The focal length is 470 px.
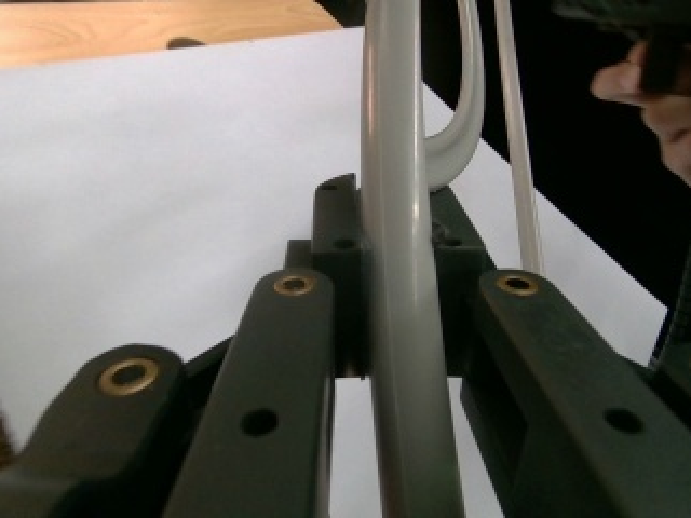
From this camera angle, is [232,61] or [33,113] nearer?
[33,113]

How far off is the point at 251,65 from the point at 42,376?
0.346 metres

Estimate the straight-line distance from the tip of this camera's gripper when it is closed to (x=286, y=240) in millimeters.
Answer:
247

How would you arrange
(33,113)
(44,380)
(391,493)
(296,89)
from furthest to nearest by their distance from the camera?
(296,89) > (33,113) > (44,380) > (391,493)

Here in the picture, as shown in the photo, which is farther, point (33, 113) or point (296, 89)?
point (296, 89)

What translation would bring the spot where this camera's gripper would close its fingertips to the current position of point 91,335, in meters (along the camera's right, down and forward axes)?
(-0.141, 0.045, 0.142)

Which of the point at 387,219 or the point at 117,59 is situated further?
the point at 117,59

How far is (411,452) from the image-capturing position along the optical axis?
0.075 metres

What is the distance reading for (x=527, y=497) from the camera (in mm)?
63

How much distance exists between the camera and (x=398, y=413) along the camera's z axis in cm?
7.7

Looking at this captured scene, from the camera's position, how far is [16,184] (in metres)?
0.283

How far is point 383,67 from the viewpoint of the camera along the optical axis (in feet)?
0.300

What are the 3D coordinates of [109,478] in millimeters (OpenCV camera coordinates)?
(-25, 23, 49)

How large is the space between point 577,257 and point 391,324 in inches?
19.44

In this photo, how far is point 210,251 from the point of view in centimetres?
31.4

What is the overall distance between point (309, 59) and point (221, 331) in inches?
14.12

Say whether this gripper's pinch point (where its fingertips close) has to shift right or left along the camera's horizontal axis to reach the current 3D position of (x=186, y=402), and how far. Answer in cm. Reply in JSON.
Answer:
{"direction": "left", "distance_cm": 2.9}

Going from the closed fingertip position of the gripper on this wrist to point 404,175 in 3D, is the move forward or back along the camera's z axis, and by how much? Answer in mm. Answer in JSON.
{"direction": "back", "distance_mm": 21}

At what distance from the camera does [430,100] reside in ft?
1.910

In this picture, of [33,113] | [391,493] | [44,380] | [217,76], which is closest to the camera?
[391,493]

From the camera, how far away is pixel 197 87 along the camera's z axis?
40.9 cm

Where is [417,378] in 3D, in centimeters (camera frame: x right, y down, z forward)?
(1.2, 2.0, 7.8)

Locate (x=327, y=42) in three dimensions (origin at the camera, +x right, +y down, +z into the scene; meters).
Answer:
(-0.022, -0.260, 0.561)

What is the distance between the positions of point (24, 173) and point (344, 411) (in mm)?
245

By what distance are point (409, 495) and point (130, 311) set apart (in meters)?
0.233

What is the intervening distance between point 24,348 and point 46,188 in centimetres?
10.7

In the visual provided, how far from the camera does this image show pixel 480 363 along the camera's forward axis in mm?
83
